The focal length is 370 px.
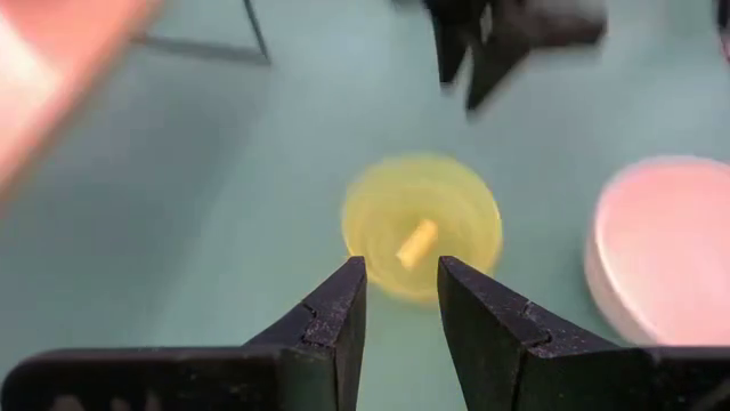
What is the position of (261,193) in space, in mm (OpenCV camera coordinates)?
(-103, -15, 358)

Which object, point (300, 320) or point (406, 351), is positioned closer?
point (300, 320)

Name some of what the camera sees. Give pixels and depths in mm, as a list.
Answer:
- bowl (422, 228): 323 mm

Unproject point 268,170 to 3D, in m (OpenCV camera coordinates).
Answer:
(-0.100, -0.039, 0.370)

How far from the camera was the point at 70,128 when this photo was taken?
0.725 feet

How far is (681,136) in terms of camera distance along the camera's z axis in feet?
1.219

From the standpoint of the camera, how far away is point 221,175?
1.213 feet

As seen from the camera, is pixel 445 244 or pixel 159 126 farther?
pixel 159 126

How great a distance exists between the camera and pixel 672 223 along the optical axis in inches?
11.52

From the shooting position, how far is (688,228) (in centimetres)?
29.0

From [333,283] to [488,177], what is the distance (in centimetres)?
30.2

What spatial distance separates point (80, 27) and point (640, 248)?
1.472ft

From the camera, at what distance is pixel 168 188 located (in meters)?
0.364

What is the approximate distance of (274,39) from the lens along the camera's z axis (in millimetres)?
471

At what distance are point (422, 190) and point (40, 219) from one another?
1.203ft

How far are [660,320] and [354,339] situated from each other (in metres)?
0.300

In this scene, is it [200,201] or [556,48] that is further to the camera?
[200,201]

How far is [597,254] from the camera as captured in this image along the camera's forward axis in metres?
0.245
